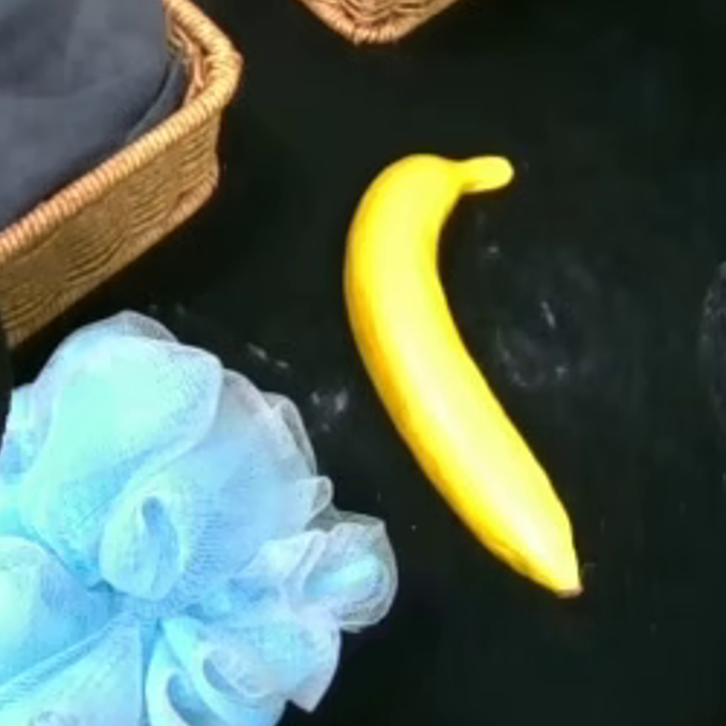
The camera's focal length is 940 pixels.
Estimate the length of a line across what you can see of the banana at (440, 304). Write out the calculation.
Physical size ≈ 15.4 cm
Endpoints: (416, 158), (480, 539)
Size in the image = √((480 − 416)² + (539 − 158)²) = 386 px
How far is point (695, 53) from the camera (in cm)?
47.0
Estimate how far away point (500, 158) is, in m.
0.407
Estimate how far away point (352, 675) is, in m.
0.319
